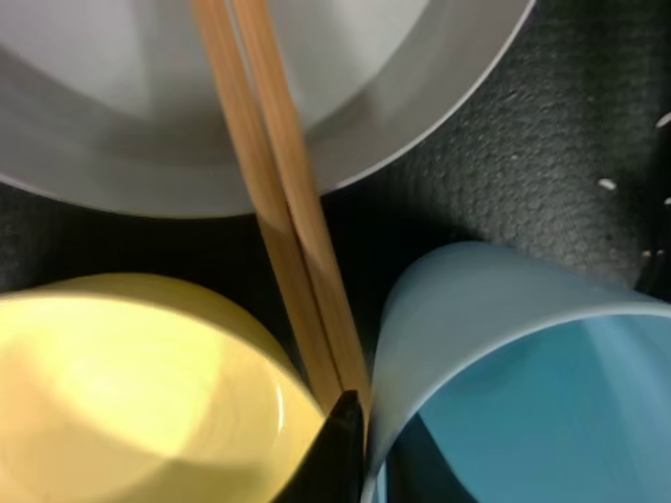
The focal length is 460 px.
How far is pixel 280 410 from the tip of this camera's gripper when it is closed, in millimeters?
65

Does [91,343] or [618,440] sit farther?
[91,343]

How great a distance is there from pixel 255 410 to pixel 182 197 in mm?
75

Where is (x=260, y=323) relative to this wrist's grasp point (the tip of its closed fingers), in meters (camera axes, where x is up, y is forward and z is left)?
(0.011, 0.055, 0.032)

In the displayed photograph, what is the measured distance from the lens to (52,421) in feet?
0.473

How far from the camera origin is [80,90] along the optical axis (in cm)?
12.5

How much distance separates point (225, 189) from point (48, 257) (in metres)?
0.059

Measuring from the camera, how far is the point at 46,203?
0.134 m

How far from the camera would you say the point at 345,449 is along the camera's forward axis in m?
0.071

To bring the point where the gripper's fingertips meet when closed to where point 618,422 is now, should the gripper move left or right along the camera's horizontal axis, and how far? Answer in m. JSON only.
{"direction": "right", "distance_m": 0.070}

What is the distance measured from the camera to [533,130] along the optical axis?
14.2cm

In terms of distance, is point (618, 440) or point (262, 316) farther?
point (262, 316)

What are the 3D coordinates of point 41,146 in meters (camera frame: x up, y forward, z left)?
(0.026, 0.119, 0.073)

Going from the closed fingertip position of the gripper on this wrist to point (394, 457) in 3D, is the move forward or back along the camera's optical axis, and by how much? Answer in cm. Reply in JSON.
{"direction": "back", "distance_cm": 2.5}

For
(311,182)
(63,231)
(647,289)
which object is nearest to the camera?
(311,182)

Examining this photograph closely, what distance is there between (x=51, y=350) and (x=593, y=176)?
7.03 inches

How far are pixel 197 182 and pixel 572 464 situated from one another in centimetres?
13.0

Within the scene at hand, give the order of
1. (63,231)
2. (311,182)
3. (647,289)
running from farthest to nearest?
(647,289) → (63,231) → (311,182)

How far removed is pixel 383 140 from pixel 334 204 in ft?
0.093

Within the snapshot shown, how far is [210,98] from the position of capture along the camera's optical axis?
0.424ft

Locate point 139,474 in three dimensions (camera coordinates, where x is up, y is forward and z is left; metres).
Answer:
(-0.074, 0.155, 0.064)

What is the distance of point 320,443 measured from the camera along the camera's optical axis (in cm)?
7.1

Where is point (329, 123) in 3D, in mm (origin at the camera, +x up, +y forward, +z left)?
(37, 131, 2)

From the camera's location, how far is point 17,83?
121 mm

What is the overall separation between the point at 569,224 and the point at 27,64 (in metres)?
0.168

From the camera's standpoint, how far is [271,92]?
0.107 m
